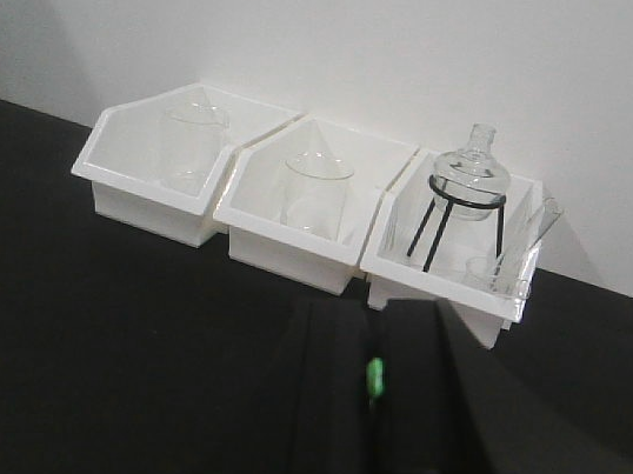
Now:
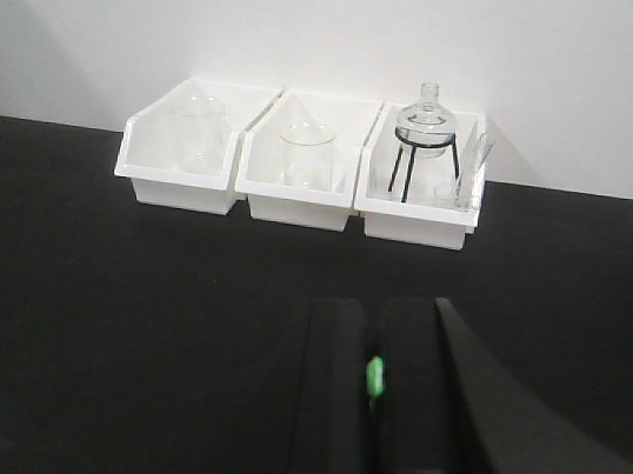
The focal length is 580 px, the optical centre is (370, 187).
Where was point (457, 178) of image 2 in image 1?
[498, 254]
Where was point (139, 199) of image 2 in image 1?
[97, 209]
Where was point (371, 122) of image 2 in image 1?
[400, 167]
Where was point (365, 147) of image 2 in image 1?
[387, 192]
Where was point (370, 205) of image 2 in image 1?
[381, 267]
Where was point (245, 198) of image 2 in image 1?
[226, 231]
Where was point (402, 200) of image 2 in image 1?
[424, 269]
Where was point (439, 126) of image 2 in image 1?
[487, 181]
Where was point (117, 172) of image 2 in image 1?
[74, 170]
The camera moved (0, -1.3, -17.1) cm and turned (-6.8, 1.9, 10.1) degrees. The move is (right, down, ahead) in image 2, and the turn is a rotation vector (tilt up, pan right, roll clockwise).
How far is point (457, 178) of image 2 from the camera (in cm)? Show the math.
In image 1: (498, 254)
Lens distortion: small
Without the rotation = (498, 254) rotated by (6.8, -1.9, -10.1) degrees = (481, 164)
Disparity in x = 481 - 457 = 24 px
Pixels from centre = 481 - 370 = 111 px
Depth = (focal length · move right - pixels from centre · move ahead) / disparity = (580 · 0 - 111 · (-17.1)) / 24 = (0 - (-1898.1)) / 24 = 1898.1 / 24 = 79.1 cm
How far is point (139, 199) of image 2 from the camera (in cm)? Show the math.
In image 1: (97, 209)
Lens distortion: small
Without the rotation = (97, 209) rotated by (6.8, -1.9, -10.1) degrees = (76, 190)
Disparity in x = 76 - 139 = -63 px
Pixels from centre = 76 - 370 = -294 px
Depth = (focal length · move right - pixels from centre · move ahead) / disparity = (580 · 0 - (-294) · (-17.1)) / (-63) = (0 - 5027.4) / (-63) = -5027.4 / (-63) = 79.8 cm
